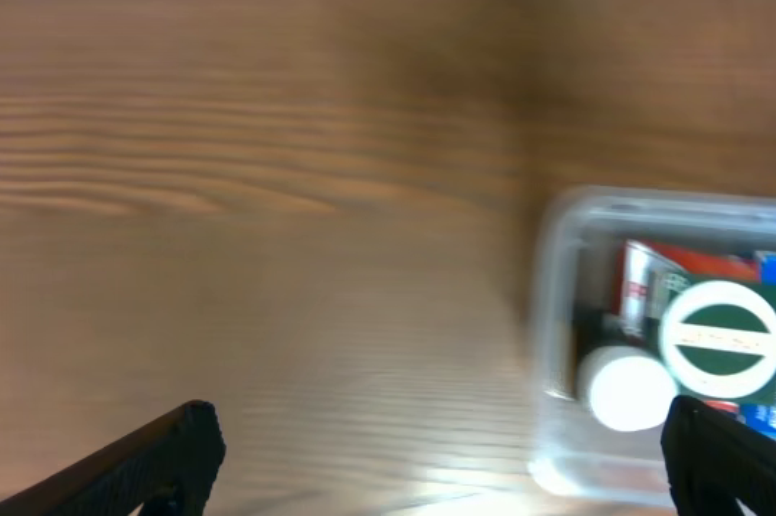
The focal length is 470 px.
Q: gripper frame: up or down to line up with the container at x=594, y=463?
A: down
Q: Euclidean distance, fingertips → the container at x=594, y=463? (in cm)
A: ~24.3 centimetres
